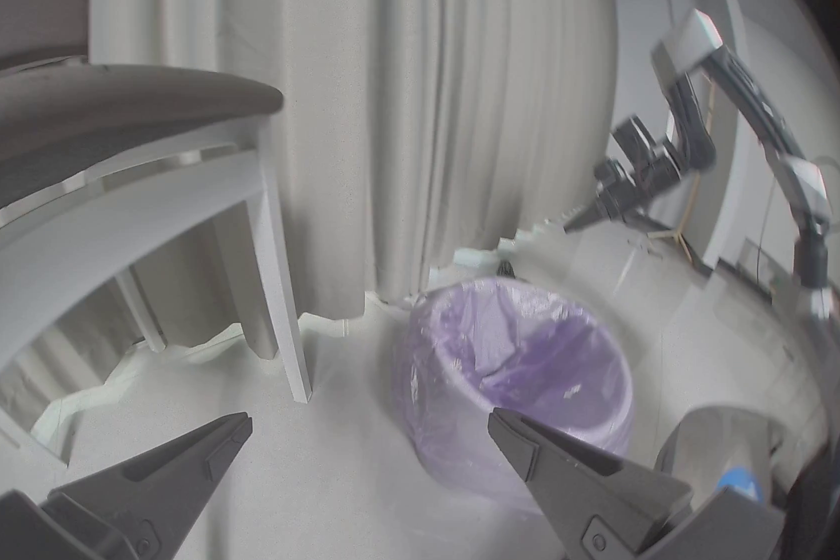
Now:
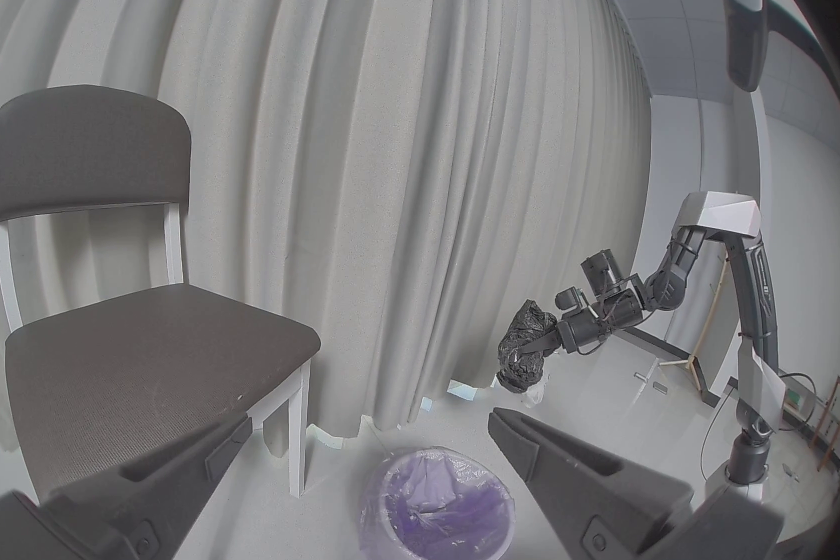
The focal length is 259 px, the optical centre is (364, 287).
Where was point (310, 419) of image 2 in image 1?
[299, 306]
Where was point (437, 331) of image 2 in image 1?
[438, 159]
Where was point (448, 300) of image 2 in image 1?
[445, 118]
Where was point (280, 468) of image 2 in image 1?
[275, 374]
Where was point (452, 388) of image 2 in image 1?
[458, 255]
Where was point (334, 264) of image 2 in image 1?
[291, 73]
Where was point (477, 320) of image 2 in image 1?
[474, 167]
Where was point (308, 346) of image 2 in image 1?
[265, 99]
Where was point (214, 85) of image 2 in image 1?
out of view
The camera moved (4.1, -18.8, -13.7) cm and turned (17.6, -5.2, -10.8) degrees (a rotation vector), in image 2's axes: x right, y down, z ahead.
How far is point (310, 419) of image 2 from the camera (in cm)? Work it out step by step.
In image 1: (299, 306)
Lens distortion: too large to triangulate
Depth by eye ≈ 69.4 cm
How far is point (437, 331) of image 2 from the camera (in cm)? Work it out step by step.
In image 1: (438, 159)
Lens distortion: too large to triangulate
Depth by eye ≈ 67.6 cm
